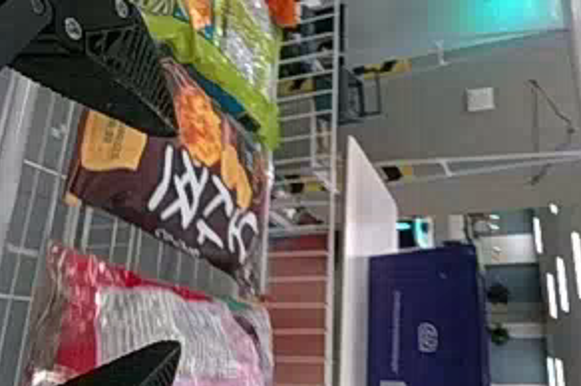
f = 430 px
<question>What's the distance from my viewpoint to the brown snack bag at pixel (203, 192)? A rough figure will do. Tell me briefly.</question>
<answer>Maybe 0.36 meters.</answer>
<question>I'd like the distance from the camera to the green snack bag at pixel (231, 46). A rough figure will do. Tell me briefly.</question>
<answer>Estimated at 0.39 meters.</answer>
